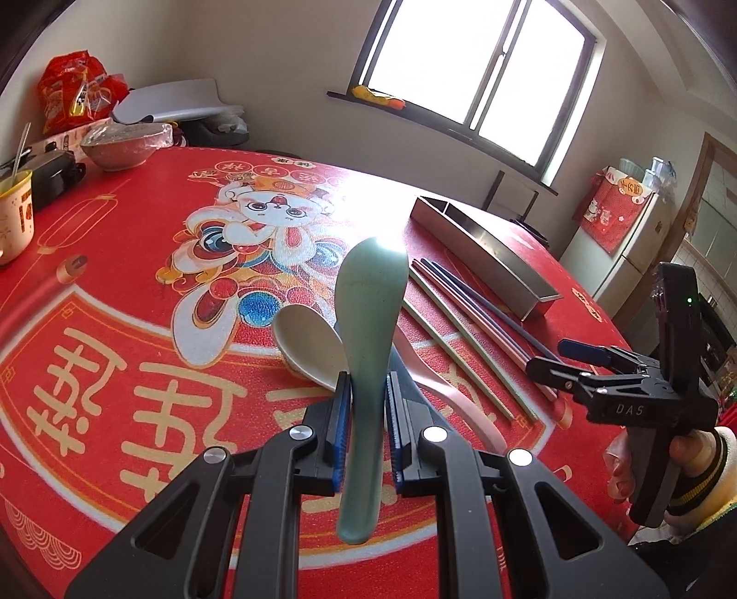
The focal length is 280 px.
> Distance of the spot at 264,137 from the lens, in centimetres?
107.7 cm
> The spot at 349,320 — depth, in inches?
4.9 in
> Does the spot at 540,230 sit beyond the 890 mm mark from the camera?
yes
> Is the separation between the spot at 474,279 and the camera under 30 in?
yes
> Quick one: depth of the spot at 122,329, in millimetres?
144 mm
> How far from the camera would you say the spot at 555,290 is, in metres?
0.346 m
